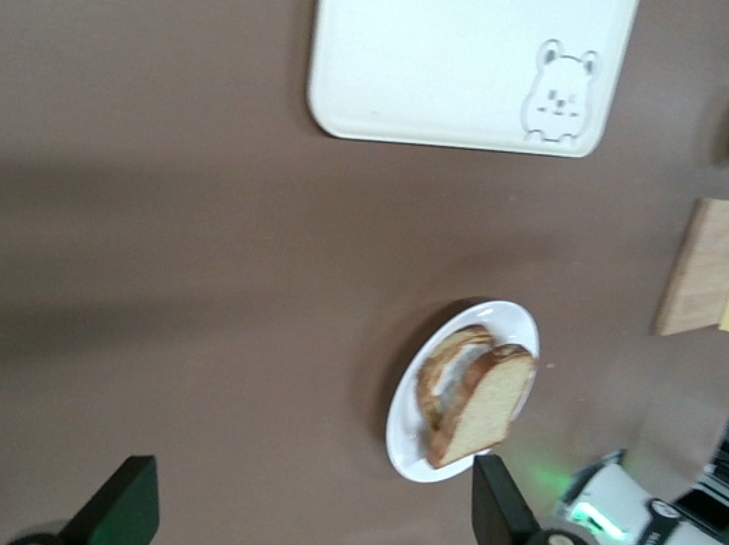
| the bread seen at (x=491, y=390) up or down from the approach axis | down |
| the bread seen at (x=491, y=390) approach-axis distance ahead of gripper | 36.9cm |
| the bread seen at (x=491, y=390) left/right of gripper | right |
